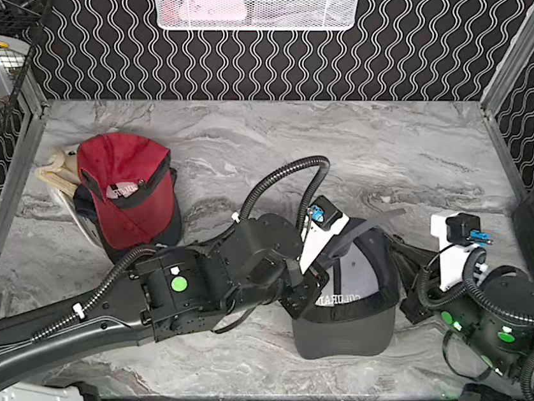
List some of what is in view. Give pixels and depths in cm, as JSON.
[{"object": "red and black cap", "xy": [128, 183], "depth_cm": 95.3}]
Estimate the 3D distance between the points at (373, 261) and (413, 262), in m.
0.185
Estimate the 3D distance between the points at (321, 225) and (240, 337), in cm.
40.9
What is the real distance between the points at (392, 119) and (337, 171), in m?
0.234
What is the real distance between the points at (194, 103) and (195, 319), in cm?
83.5
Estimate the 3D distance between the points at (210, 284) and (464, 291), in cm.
30.5
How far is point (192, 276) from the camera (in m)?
0.485
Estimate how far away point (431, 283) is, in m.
0.576
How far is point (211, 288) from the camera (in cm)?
50.3
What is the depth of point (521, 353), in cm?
48.9
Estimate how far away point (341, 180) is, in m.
1.084
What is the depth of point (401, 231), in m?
0.999
